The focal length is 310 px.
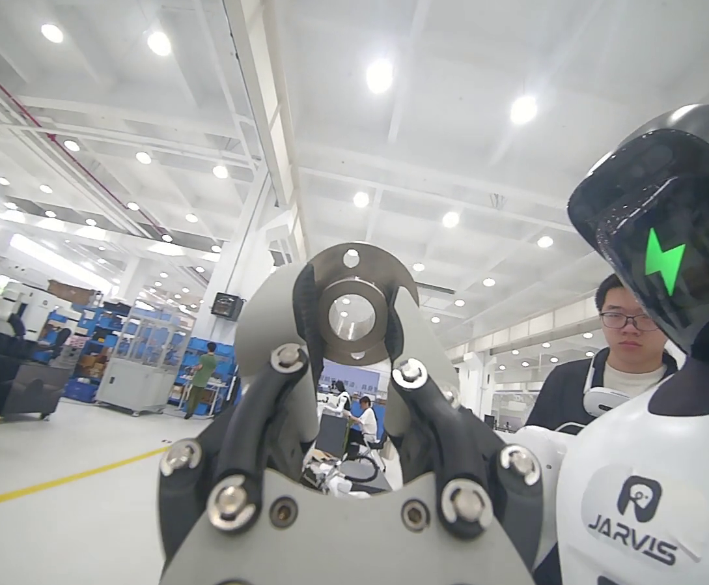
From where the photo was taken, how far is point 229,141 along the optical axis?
17.604 feet

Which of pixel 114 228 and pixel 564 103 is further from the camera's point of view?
pixel 114 228

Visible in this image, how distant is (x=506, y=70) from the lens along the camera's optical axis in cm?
369.0

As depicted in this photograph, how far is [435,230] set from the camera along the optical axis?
6.629 m

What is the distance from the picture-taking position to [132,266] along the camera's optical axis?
783.0cm

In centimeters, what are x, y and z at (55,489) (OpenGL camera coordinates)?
(-224.3, -147.6, -209.4)

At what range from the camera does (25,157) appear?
606.3cm

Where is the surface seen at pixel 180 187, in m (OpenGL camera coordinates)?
(-3.754, 2.265, -6.546)

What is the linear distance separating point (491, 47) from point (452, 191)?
226.5 cm

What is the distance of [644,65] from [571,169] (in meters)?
1.561

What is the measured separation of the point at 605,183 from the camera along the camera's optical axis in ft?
1.016

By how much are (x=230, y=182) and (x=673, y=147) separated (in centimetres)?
695.0

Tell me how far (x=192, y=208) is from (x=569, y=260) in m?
8.405

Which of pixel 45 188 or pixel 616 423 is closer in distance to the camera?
pixel 616 423

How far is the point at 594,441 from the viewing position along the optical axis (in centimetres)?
29.3

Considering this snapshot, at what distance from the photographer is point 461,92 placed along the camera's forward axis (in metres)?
4.023

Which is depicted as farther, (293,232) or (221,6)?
(293,232)

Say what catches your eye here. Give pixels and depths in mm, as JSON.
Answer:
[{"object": "glazed machine cabinet", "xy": [137, 364], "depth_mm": 5240}]
